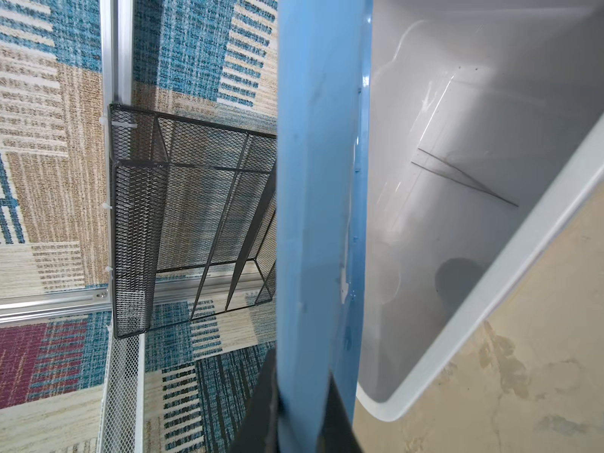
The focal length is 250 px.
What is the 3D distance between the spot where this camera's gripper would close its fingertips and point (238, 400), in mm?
524

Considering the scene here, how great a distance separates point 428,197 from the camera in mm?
357

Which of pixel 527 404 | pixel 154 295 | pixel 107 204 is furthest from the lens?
pixel 154 295

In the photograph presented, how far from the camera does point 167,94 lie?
0.369 m

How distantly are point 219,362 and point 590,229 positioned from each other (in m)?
0.612

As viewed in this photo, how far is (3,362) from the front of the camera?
42.6 centimetres

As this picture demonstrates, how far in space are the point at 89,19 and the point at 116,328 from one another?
393 millimetres

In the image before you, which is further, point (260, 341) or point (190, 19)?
point (260, 341)

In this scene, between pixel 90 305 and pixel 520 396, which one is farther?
pixel 90 305

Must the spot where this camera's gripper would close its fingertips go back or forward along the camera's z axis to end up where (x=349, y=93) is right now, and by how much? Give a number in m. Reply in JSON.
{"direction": "back", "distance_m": 0.048}

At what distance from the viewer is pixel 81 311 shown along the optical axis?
51.5 centimetres

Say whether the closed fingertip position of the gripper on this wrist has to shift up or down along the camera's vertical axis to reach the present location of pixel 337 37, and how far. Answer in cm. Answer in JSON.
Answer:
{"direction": "up", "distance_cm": 8.0}

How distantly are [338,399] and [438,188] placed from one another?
340mm

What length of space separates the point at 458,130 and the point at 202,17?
365 millimetres

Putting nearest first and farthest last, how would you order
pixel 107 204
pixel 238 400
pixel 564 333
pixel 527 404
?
pixel 564 333, pixel 527 404, pixel 107 204, pixel 238 400

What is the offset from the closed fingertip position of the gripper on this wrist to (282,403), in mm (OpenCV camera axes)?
(-3, -6, -30)

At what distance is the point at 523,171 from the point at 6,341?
814 millimetres

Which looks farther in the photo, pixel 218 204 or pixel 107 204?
pixel 218 204

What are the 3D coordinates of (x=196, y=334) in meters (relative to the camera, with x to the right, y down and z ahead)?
(-0.241, 0.227, 0.580)

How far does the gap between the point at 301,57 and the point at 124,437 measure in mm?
556

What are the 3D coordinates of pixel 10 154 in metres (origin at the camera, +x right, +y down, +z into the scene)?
(-0.389, -0.090, 0.330)

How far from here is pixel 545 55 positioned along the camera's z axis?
220 millimetres

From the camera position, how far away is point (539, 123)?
259mm

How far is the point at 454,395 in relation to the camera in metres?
0.337

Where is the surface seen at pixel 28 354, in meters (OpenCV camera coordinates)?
(-0.480, 0.211, 0.446)

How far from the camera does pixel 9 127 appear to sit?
1.027 feet

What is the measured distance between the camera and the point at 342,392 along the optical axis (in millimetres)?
72
